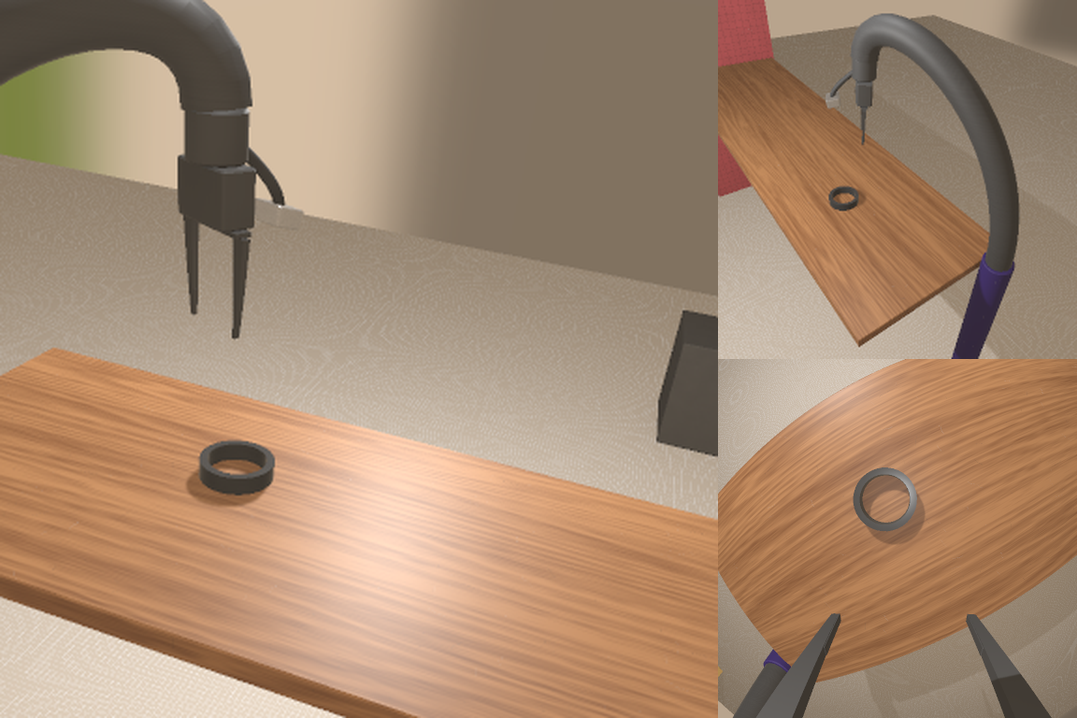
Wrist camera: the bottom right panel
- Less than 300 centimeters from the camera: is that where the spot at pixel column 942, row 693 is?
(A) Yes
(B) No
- A
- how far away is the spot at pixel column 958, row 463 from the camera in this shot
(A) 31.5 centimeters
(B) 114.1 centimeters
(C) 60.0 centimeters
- A
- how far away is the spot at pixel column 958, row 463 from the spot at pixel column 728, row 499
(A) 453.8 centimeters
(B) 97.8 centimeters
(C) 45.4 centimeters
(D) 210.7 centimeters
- C
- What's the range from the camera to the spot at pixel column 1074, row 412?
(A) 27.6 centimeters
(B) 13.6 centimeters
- A
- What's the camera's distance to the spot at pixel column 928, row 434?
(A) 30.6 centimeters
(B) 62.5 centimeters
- A
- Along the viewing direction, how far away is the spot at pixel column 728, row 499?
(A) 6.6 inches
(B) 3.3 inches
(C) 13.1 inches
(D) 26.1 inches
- C
